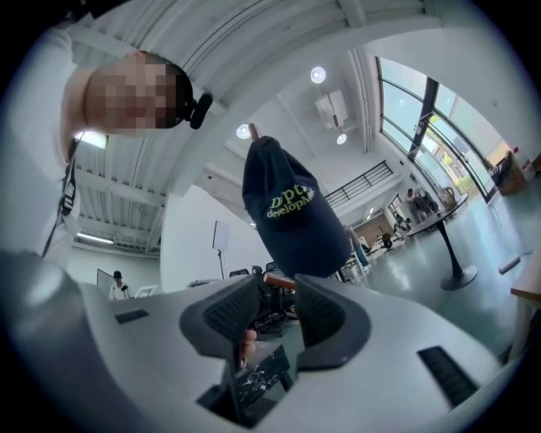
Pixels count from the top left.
Depth estimate for point (x=154, y=200), please. Round it. -> 2.0 meters.
Depth estimate for point (x=204, y=223), please. Round it. -> 2.7 meters.
Depth estimate for point (x=385, y=169), please. Round it. -> 4.8 meters.
Depth estimate for point (x=196, y=283), please. Round it. -> 1.8 meters.
